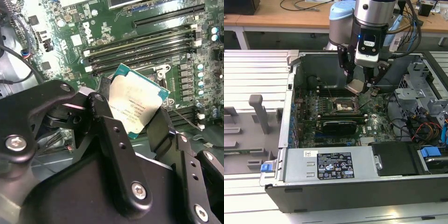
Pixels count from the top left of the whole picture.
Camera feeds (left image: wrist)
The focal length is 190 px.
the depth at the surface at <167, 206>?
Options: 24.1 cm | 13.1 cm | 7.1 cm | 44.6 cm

7.1 cm

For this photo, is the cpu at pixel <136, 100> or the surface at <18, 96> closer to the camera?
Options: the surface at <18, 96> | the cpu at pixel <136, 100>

the surface at <18, 96>

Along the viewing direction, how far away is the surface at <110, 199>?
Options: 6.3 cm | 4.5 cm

6.3 cm

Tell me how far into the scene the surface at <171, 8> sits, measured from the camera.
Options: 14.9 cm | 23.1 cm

23.1 cm

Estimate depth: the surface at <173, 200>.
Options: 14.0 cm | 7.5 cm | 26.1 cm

7.5 cm

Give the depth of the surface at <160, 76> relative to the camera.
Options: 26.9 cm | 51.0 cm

26.9 cm

